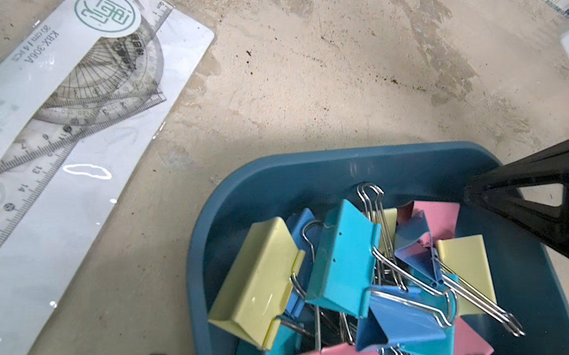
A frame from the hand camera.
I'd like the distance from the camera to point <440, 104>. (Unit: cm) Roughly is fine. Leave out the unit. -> 32
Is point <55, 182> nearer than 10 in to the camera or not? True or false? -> True.
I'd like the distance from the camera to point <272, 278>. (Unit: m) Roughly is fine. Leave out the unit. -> 0.17
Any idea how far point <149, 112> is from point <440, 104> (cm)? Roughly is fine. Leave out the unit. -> 26
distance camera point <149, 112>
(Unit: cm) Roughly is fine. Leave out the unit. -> 21
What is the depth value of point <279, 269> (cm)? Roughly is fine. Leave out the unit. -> 17
